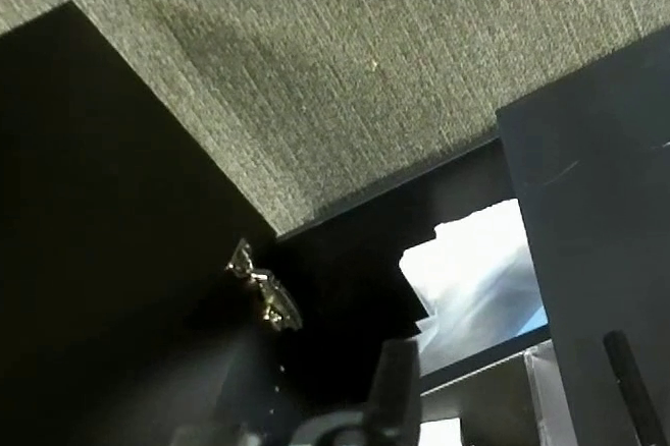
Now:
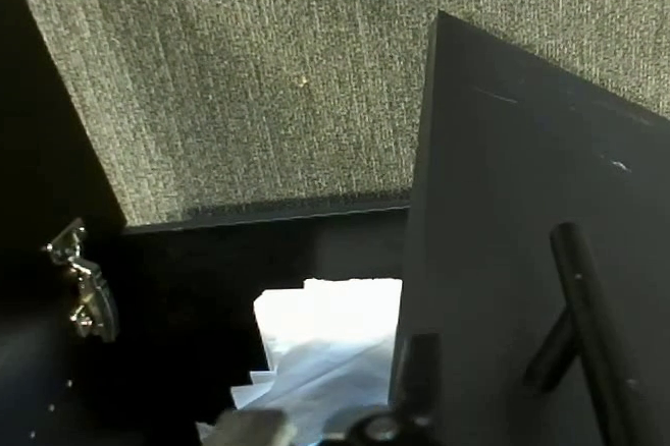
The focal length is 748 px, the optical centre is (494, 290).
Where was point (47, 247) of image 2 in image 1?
[229, 266]
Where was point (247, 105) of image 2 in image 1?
[335, 103]
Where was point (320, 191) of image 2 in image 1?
[420, 155]
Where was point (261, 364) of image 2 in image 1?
[421, 313]
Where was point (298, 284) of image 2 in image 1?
[430, 235]
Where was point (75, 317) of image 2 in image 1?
[268, 316]
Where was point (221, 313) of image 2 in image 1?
[373, 282]
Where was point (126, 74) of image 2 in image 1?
[233, 114]
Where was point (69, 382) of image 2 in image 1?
[281, 367]
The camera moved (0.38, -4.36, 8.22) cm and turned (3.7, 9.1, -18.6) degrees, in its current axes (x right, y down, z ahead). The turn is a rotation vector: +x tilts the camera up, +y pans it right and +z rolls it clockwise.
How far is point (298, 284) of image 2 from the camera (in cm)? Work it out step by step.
Match in image 1: (430, 235)
Lens distortion: small
With the camera's turn undone = (430, 235) rotated by (-3.7, -9.1, 18.6) degrees = (324, 245)
Parallax in y = 245 - 284 = -39 px
Pixels from centre = 245 - 290 = -45 px
Depth = (focal length * move down - pixels from centre * move ahead) / parallax = (748 * (-4.36) - (-45) * 8.22) / (-39) = (-3261.28 - (-369.9)) / (-39) = -2891.38 / (-39) = 74.1 cm
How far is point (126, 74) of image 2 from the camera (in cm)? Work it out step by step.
Match in image 1: (233, 114)
Lens distortion: small
With the camera's turn undone = (233, 114) rotated by (-3.7, -9.1, 18.6) degrees = (166, 57)
Parallax in x = 166 - 126 = 40 px
Pixels from centre = 166 - 494 = -328 px
Depth = (focal length * move right - pixels from centre * move ahead) / parallax = (748 * 0.38 - (-328) * 8.22) / 40 = (284.24 - (-2696.16)) / 40 = 2980.4 / 40 = 74.5 cm
